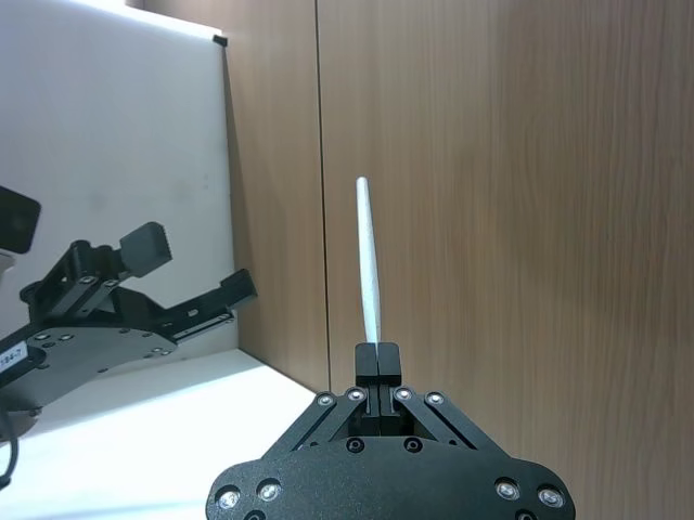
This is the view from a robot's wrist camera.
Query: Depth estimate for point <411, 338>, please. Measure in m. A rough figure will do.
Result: 0.52
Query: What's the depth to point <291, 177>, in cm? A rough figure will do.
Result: 69
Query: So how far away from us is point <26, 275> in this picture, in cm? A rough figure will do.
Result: 66
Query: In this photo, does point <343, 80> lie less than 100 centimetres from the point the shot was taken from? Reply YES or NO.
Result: YES
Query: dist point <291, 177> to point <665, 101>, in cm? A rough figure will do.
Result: 52
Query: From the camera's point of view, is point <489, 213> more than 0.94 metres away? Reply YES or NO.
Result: NO
